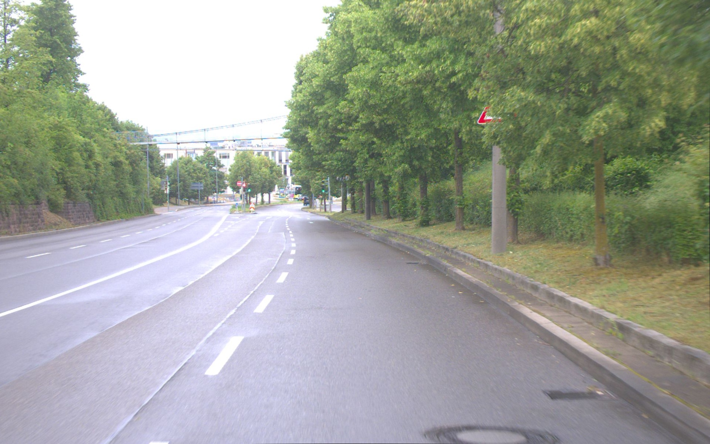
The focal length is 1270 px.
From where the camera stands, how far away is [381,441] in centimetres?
802

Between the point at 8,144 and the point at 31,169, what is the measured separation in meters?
1.60

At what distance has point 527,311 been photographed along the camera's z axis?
15.7 m

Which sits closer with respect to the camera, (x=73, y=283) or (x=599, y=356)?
(x=599, y=356)

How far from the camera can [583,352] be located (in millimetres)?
11608

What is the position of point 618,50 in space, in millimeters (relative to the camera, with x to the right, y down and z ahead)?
(3342, -2080, 15914)

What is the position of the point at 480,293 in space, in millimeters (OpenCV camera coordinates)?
(2022, 1198, 20053)

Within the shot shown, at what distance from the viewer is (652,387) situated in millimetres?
9469

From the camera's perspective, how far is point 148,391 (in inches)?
393

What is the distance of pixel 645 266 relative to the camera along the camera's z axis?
60.0ft

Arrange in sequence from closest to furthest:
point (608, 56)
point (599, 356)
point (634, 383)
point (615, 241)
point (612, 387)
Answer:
point (634, 383), point (612, 387), point (599, 356), point (608, 56), point (615, 241)

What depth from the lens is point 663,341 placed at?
10988 mm

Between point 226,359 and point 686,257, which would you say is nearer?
point 226,359

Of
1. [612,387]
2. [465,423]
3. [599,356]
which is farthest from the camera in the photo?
[599,356]

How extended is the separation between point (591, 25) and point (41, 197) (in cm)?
3718

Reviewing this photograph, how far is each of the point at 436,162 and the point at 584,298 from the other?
96.6 ft

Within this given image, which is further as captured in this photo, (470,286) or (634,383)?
(470,286)

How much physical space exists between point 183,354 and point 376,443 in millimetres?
4606

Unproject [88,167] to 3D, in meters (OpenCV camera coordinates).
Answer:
(-13.72, -2.60, 65.97)

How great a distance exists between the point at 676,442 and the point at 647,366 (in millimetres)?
2457

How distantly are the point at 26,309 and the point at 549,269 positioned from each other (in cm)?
812

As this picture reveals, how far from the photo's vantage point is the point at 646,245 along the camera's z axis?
1930 centimetres

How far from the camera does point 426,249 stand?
34353 mm
